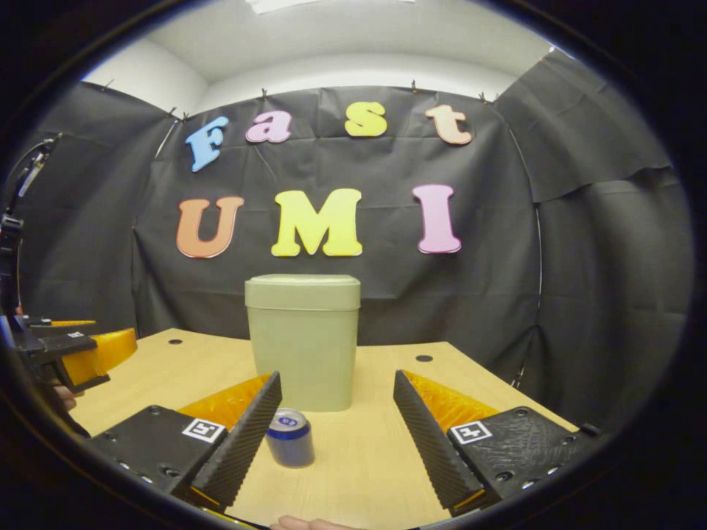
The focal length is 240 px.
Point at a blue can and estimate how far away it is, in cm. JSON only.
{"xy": [289, 436], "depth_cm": 22.7}
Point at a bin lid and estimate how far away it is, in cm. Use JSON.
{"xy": [275, 291], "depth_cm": 37.1}
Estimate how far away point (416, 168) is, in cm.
84.8
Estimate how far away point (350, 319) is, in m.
0.388
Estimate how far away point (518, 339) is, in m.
0.742
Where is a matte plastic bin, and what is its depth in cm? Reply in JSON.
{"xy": [301, 306], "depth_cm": 37.5}
